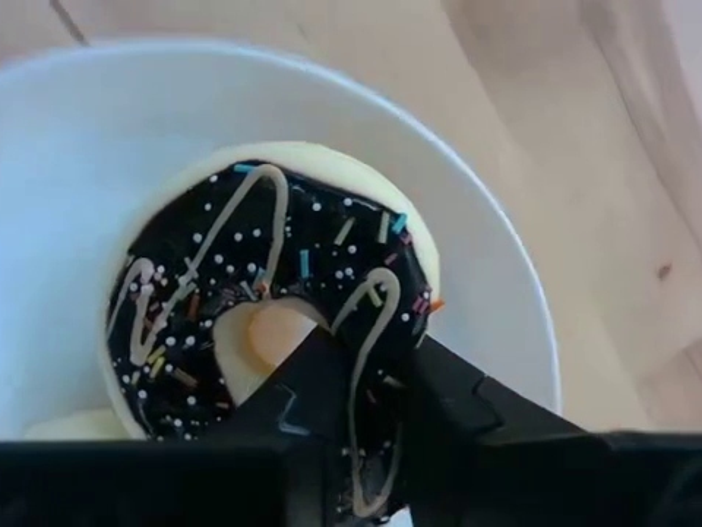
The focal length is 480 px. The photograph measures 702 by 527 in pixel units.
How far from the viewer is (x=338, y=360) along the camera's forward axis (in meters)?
0.082

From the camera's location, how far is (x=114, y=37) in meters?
0.121

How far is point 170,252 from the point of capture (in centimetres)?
8.8

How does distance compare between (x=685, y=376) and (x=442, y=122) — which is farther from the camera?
(x=685, y=376)

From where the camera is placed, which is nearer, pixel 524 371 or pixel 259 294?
pixel 259 294

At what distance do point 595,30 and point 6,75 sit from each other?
15.8 centimetres

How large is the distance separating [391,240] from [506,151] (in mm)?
80

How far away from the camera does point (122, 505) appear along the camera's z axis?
3.3cm

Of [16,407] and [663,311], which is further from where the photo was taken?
[663,311]

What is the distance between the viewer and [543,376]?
148mm

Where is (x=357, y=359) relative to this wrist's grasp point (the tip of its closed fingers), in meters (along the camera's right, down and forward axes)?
(-0.004, -0.001, -0.024)

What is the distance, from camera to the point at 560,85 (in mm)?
147

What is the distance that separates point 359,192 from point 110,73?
0.212 feet

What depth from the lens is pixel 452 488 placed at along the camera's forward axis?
65mm

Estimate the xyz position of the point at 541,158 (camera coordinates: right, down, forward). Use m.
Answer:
(0.059, -0.033, 0.150)

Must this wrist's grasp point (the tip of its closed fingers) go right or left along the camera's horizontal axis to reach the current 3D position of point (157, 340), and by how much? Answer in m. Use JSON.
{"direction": "left", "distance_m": 0.043}

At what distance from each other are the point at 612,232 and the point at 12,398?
0.191 meters

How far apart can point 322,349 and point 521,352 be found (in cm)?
8.4

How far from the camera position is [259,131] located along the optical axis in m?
0.120

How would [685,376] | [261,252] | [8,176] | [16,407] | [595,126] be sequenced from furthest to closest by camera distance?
1. [685,376]
2. [595,126]
3. [16,407]
4. [8,176]
5. [261,252]

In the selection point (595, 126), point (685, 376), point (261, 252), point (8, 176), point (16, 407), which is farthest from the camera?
point (685, 376)

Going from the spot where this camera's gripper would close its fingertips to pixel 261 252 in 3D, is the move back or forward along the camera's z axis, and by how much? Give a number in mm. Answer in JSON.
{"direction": "back", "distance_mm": 23}

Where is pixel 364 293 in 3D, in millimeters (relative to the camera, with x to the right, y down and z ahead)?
(2, 5, 86)

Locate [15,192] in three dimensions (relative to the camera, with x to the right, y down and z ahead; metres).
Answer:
(-0.083, -0.017, 0.112)

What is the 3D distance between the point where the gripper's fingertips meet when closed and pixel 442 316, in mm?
42

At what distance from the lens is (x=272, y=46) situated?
128 millimetres

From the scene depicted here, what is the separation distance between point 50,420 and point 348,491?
94 mm
